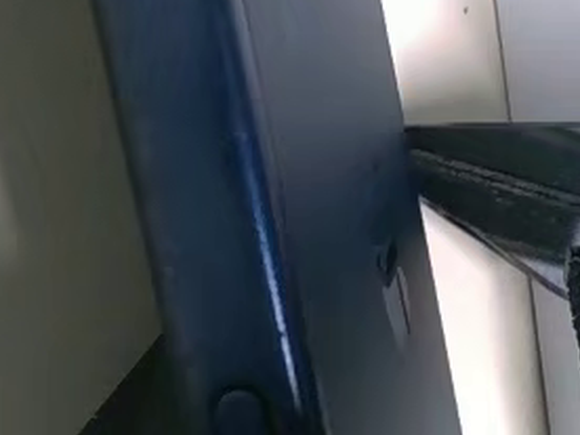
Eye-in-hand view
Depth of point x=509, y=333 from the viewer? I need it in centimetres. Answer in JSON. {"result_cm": 16.6}
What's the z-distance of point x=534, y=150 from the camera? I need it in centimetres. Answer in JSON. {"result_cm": 12.8}
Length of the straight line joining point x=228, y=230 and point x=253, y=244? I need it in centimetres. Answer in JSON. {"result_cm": 0.2}
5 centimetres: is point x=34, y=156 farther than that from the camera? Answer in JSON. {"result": true}
